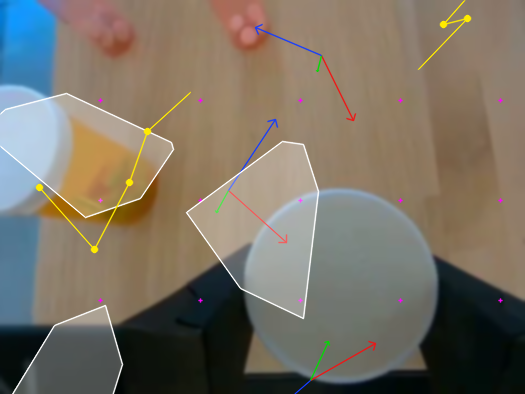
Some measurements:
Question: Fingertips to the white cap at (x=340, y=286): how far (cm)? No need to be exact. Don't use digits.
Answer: Two centimetres

